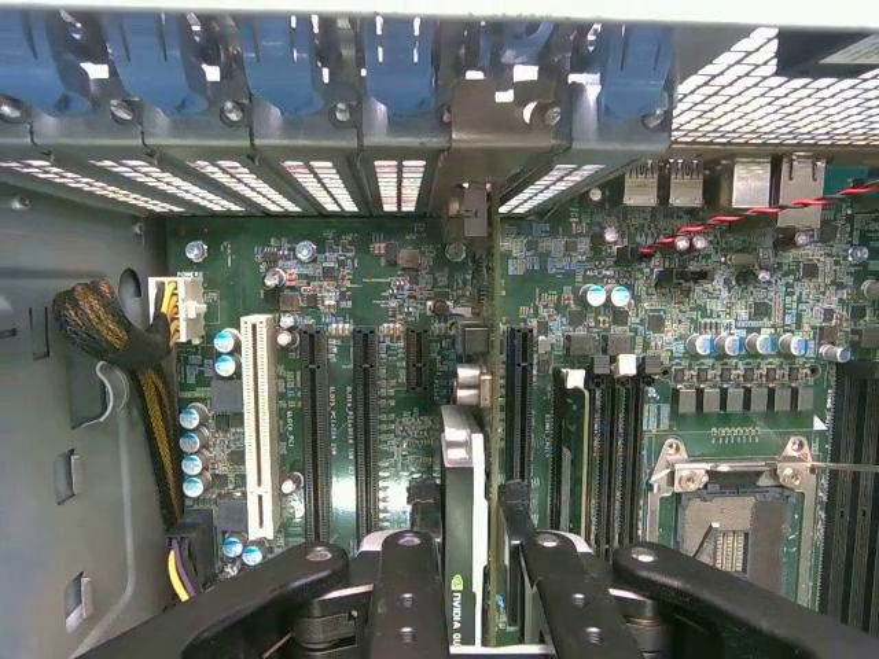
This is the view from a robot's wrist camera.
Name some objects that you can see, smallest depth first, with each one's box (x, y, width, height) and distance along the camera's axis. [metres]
- blue plastic clip: [103, 12, 106, 105], 0.087 m
- blue plastic clip: [0, 11, 92, 106], 0.087 m
- blue plastic clip: [239, 15, 85, 100], 0.087 m
- blue plastic clip: [363, 18, 72, 99], 0.092 m
- blue plastic clip: [595, 25, 78, 94], 0.092 m
- blue plastic clip: [479, 22, 74, 55], 0.094 m
- white pci slot: [240, 314, 40, 226], 0.202 m
- black pcie slot: [299, 327, 33, 214], 0.211 m
- black pcie slot: [405, 328, 25, 65], 0.214 m
- black pcie slot: [353, 327, 26, 214], 0.217 m
- black pcie slot: [504, 328, 30, 155], 0.219 m
- green motherboard: [168, 196, 711, 412], 0.225 m
- black ram slot: [820, 362, 59, 274], 0.238 m

